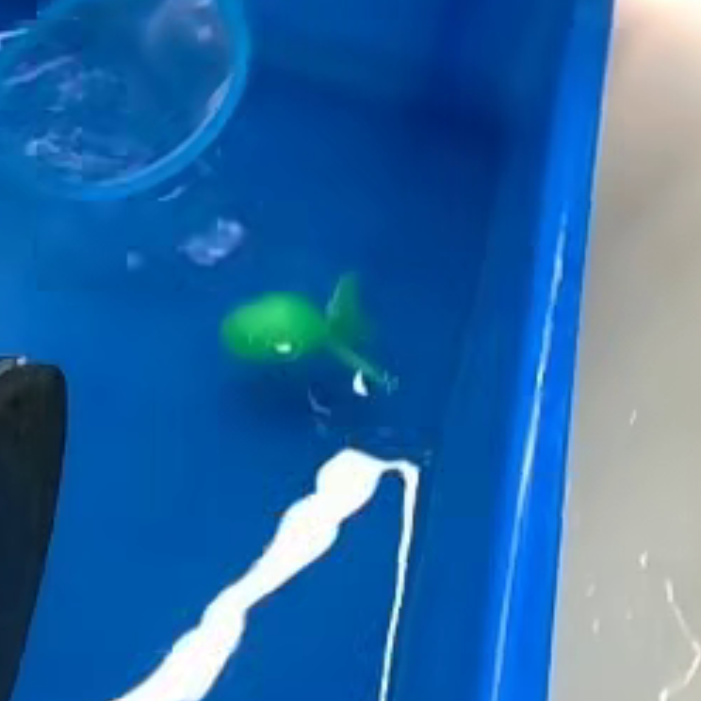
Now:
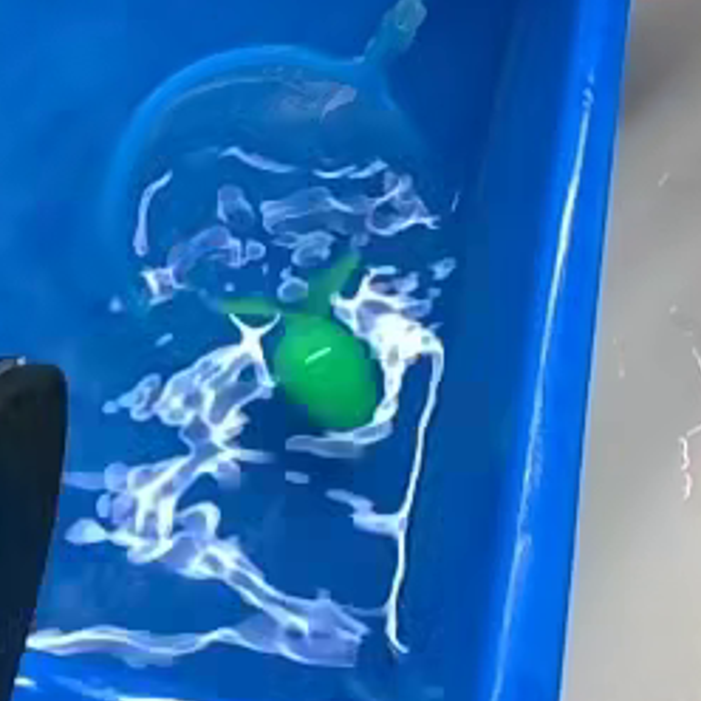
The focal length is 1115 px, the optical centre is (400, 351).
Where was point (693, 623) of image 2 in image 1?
out of view
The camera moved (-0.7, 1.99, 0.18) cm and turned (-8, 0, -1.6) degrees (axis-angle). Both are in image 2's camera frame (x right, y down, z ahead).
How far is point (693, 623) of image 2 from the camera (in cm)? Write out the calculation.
In image 1: out of view, so can't triangulate
Estimated depth ~ 18.7 cm
